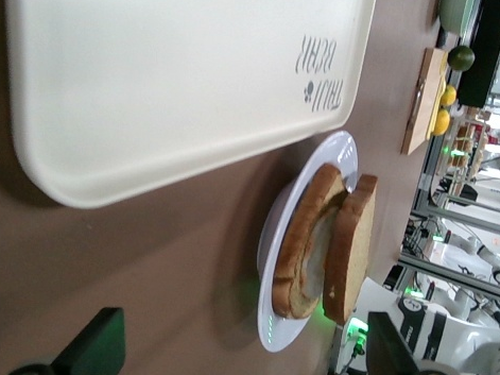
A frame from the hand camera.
In this wrist-cam shot, is the plate at pixel 338,151 right of the fingers? (Y/N)
Y

The tray at pixel 185,47: lateral and vertical shift needed to align the TCP in centimetres?
3 centimeters left, then 12 centimeters up

What is the vertical displacement of the plate at pixel 338,151 from the gripper axis in the tool frame in centimetres?
7 centimeters up

